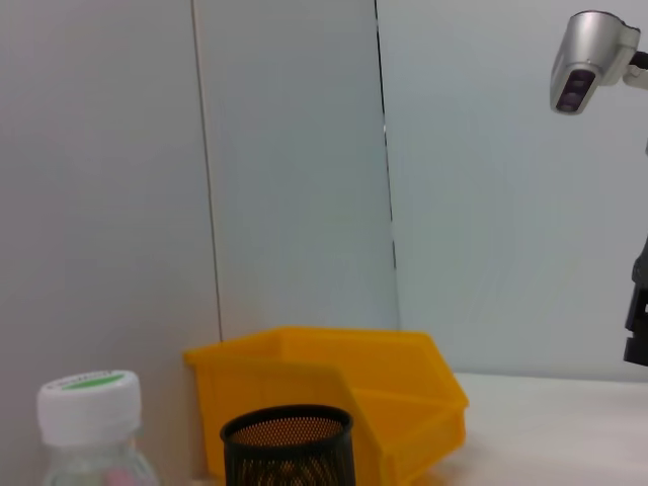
i need the depth for the point at (311,165)
Measure in cm. Number only.
Answer:
76.7
between the point at (89,114) and the point at (178,25) which is further from camera
Answer:
point at (178,25)
Compare the depth of the point at (160,411) and the point at (416,209); which is closer to the camera?
Answer:
point at (160,411)
